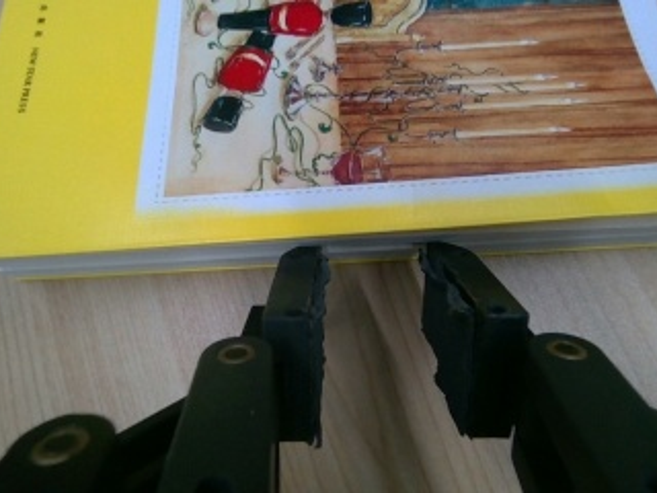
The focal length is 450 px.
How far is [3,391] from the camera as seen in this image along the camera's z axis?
11.0 cm

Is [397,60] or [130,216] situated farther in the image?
[397,60]

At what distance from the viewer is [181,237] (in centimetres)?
8.9

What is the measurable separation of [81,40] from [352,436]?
0.113 m

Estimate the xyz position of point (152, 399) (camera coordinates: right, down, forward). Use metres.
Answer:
(-0.042, 0.037, 0.108)

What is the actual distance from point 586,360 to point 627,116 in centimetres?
6.0

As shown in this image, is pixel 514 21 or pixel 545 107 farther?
pixel 514 21

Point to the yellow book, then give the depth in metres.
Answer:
[313,124], 0.111 metres

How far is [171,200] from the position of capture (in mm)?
91

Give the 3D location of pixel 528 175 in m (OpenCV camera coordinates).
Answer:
(0.043, -0.015, 0.095)

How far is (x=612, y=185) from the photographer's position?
8.9 centimetres

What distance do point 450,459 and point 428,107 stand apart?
0.281ft

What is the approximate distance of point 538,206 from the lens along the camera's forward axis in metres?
0.099

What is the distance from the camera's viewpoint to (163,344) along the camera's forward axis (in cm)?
11.1

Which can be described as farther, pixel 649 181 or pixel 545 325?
pixel 545 325

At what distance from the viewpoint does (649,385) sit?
107 millimetres

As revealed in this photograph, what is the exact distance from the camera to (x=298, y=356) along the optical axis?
70 mm

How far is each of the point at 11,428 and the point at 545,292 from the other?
13.1 centimetres
